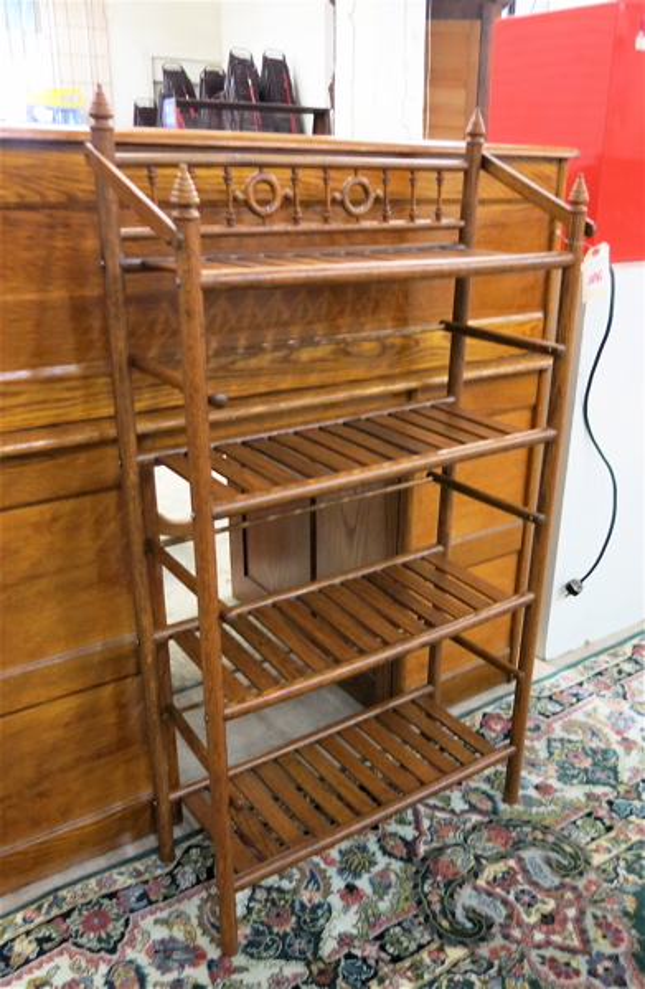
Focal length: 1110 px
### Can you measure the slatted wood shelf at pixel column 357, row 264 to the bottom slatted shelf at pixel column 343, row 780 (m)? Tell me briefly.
Just about 0.83m.

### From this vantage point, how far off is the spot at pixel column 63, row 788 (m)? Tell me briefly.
Roughly 1.73m.

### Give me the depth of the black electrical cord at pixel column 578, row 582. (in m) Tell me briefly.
2.27m.

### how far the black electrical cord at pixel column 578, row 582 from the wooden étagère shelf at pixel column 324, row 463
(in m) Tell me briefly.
Straight line: 0.88m.

